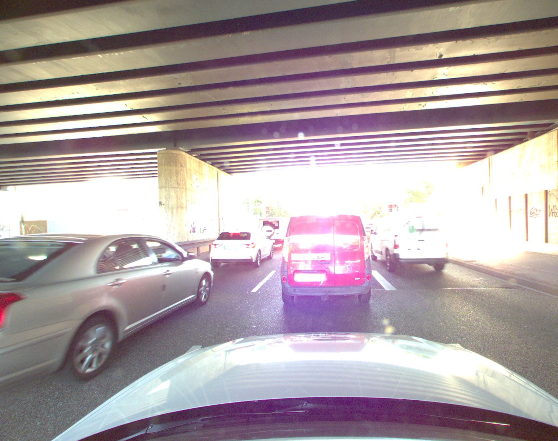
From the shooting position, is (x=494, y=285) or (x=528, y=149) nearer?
(x=494, y=285)

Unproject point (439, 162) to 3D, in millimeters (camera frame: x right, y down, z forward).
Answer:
(10345, -3693, 16780)

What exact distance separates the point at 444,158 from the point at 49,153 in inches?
846

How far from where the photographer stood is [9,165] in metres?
18.4

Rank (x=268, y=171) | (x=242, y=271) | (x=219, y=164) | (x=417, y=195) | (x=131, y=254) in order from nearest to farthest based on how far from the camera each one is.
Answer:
(x=131, y=254)
(x=242, y=271)
(x=219, y=164)
(x=268, y=171)
(x=417, y=195)

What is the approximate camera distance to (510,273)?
667 cm

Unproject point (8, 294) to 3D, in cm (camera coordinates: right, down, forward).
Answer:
(-205, 57, 254)

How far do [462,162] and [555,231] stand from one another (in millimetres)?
9397

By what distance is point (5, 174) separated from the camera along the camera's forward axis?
70.5 ft

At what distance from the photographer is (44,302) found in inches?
108

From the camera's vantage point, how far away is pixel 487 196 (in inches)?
523

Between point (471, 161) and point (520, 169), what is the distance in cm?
686

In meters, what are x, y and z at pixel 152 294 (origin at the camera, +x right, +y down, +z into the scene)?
(-1.64, 0.97, 4.05)

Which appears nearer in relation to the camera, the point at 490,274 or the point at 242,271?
the point at 490,274

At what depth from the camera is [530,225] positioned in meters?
10.2

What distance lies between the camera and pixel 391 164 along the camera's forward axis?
57.3 feet

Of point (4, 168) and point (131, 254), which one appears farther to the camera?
point (4, 168)

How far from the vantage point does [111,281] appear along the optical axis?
3.46m

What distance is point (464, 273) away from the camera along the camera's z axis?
7719 millimetres

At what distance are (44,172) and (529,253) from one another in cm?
2692

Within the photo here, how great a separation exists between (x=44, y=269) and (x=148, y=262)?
4.84ft

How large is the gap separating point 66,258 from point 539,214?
45.9 feet

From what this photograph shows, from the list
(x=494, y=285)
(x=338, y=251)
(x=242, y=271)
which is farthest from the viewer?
(x=242, y=271)
